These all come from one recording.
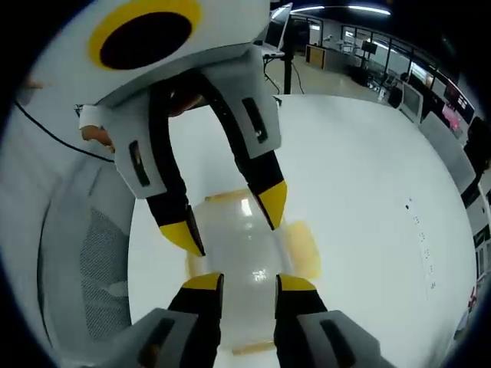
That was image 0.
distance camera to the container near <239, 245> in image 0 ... 23.2cm
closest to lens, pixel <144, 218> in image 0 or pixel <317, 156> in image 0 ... pixel <144, 218> in image 0
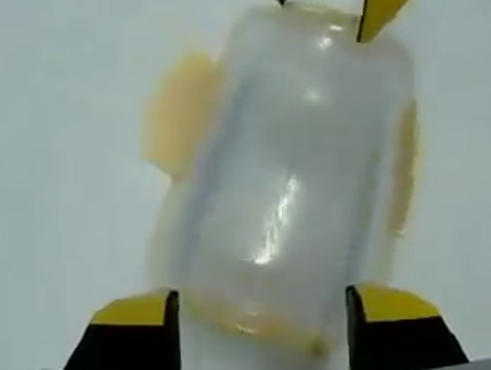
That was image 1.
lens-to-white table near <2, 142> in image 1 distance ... 25.0cm
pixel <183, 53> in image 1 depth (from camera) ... 26.6cm
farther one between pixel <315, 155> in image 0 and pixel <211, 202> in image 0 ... pixel <315, 155> in image 0
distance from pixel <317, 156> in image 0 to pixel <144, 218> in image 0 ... 37.6cm
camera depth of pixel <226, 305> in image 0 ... 18.5cm
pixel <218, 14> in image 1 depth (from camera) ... 27.7cm
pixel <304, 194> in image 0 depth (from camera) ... 26.8cm
